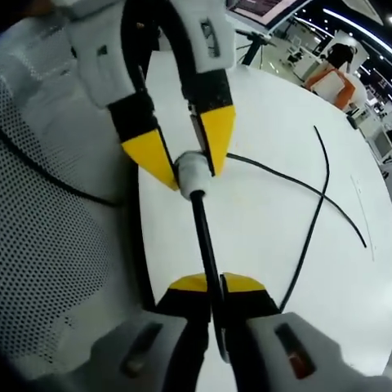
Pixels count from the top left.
(1) Would the gland at (191, 173) make it through a 0.84cm-wide passage?
Solution: no
